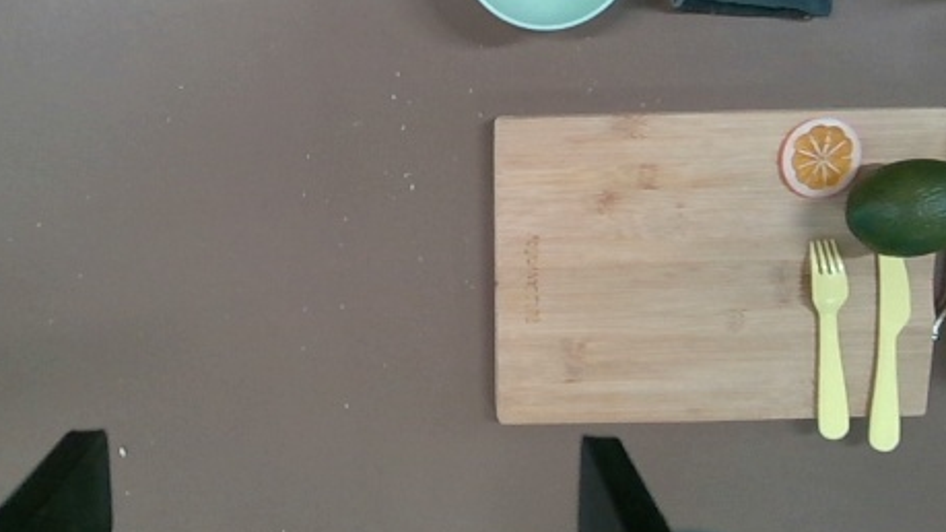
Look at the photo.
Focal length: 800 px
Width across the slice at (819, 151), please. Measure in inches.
Edge to edge, the slice at (819, 151) spans 2.2 inches.
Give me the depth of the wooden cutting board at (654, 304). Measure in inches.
In this image, the depth of the wooden cutting board at (654, 304) is roughly 23.3 inches.
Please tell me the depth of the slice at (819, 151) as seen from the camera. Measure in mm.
The distance from the camera to the slice at (819, 151) is 564 millimeters.
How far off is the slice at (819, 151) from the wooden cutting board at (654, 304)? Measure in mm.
A straight line from the wooden cutting board at (654, 304) to the slice at (819, 151) would be 160 millimeters long.
